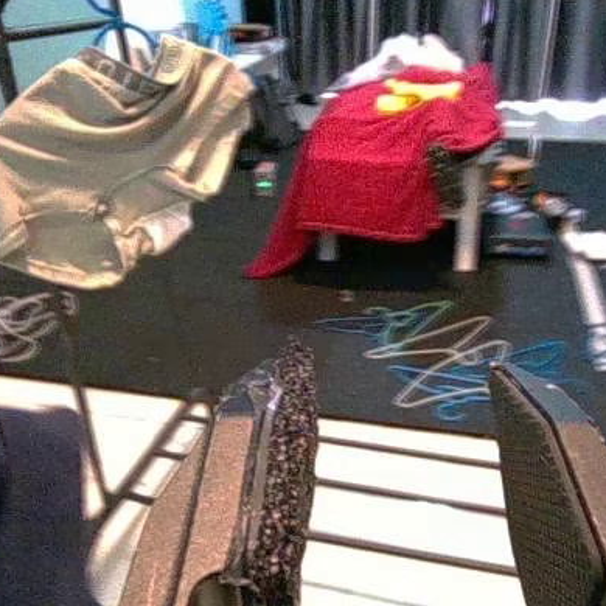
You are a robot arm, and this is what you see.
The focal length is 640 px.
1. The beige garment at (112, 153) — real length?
Maybe 31.9 centimeters.
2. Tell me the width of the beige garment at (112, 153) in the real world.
Around 22.2 centimeters, I'd say.
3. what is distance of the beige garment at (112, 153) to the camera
The depth is 67.0 centimeters.
